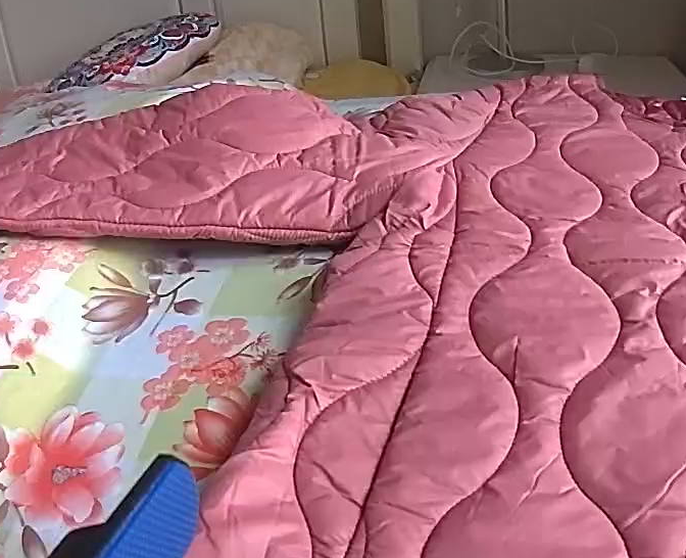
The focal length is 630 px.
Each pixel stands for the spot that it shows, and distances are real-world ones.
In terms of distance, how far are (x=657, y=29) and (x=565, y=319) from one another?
1.139 meters

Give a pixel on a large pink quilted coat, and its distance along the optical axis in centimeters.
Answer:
[615,346], 28.4 centimeters

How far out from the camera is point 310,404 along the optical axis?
0.927ft

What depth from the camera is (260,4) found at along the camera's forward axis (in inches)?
49.34

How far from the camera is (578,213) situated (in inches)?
15.41

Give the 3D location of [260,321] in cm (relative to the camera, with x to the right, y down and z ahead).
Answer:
(-5.0, 2.5, 38.0)

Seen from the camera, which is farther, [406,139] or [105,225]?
[406,139]

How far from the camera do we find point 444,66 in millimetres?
1213

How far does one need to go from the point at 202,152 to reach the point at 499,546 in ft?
1.159

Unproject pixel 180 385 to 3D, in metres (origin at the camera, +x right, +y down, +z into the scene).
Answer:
(-0.093, 0.059, 0.345)

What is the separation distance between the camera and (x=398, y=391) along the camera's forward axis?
0.937ft

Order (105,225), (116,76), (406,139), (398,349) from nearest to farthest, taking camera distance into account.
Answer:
(398,349)
(105,225)
(406,139)
(116,76)

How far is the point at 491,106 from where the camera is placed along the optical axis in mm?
537

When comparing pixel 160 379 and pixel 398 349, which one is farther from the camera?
pixel 160 379

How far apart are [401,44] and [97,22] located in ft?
2.394

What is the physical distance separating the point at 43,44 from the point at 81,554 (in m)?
1.621

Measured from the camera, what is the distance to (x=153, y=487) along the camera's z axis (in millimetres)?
97

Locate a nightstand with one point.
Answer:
[564,71]

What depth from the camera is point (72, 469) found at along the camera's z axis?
30.4 cm
